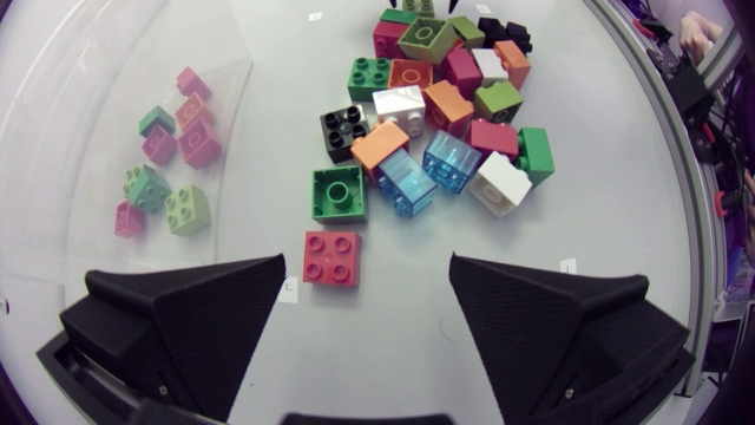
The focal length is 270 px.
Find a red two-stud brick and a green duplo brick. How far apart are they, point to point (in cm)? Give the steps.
Red two-stud brick: pixel (332, 247), depth ≈ 15.4 cm
Green duplo brick: pixel (499, 98), depth ≈ 15.9 cm
Gap across the image ≈ 14.7 cm
Depth gap = 15.9 - 15.4 = 0.5 cm
Total distance = sqrt(gap across the image^2 + depth gap^2) = sqrt(14.7^2 + 0.5^2) = 14.7 cm
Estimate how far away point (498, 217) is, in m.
0.165
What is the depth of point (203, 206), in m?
0.171
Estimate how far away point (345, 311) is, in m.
0.159
